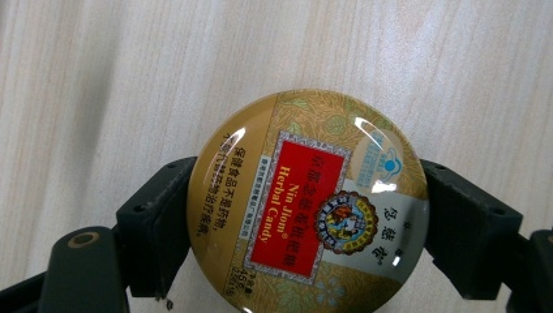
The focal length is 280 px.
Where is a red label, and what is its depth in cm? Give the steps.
Position in the image: (308, 168)
Edge pixels: (279, 268), (313, 149)
Size in the image = sqrt((313 - 279)**2 + (268 - 149)**2) = 124 px
True size ~ 3.0 cm
Depth = focal length * true size / size in the image = 280 * 3.0 / 124 = 6.8 cm
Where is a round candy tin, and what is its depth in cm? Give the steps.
Position in the image: (308, 205)
Edge pixels: (188, 200), (427, 200)
Size in the image = 427 - 188 = 239 px
True size ~ 6.0 cm
Depth = focal length * true size / size in the image = 280 * 6.0 / 239 = 7.0 cm
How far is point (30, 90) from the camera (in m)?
0.104
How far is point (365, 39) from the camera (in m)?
0.104
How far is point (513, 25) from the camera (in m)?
0.104
